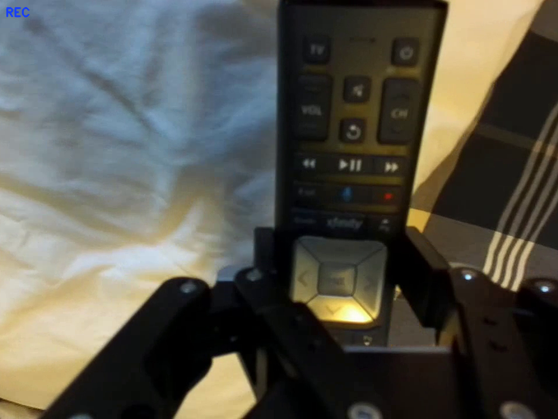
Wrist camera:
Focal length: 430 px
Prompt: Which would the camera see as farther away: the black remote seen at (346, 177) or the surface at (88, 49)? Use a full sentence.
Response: Between the black remote seen at (346, 177) and the surface at (88, 49), the one lying at greater depth is the surface at (88, 49).

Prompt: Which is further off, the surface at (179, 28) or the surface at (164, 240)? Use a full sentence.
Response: Of the surface at (179, 28) and the surface at (164, 240), the one sitting further away is the surface at (164, 240).

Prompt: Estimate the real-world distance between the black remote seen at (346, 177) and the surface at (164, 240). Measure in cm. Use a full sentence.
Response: The segment joining the black remote seen at (346, 177) and the surface at (164, 240) has a length of 16.2 cm.

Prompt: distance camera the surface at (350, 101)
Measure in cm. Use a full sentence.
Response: The photo places the surface at (350, 101) at a depth of 13.3 cm.

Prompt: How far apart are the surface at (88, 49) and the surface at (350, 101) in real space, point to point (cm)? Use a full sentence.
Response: The Euclidean distance from the surface at (88, 49) to the surface at (350, 101) measures 16.4 cm.

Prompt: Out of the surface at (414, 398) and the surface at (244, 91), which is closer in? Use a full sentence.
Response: Depth-wise, of the surface at (414, 398) and the surface at (244, 91), the nearer is the surface at (414, 398).

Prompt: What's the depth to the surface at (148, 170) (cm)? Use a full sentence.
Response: The photo places the surface at (148, 170) at a depth of 25.2 cm.

